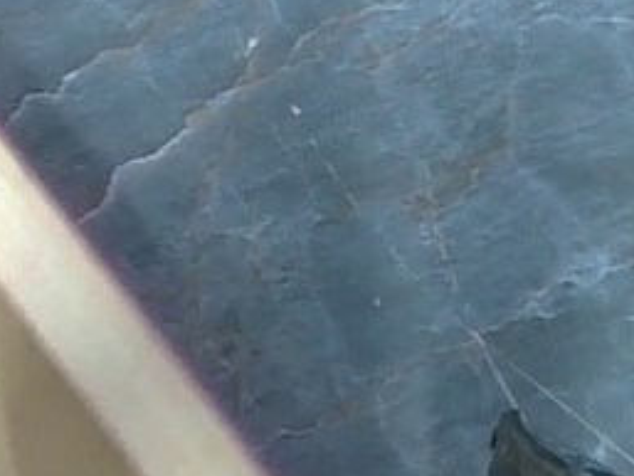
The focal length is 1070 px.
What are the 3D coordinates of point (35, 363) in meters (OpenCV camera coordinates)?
(-0.051, 0.023, 0.188)

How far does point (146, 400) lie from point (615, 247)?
0.278 ft

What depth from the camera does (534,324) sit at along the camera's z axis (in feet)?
0.620

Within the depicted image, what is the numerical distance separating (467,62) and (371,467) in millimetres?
73

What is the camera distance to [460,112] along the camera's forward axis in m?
0.194

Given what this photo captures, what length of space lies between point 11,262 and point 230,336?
0.041m

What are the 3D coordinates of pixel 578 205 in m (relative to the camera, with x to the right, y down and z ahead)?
(0.045, -0.005, 0.192)

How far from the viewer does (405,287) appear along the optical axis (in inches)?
7.48

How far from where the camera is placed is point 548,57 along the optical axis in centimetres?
19.5

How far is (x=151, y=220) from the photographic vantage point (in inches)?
7.55

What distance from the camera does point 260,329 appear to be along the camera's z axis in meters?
0.189

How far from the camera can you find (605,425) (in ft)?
0.612

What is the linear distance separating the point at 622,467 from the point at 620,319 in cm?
2.5

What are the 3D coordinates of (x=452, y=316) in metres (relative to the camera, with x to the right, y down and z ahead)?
(0.023, 0.014, 0.189)

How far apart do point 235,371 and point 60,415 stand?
0.107 ft

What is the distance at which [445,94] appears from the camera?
19.5cm

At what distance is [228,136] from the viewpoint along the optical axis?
194 millimetres
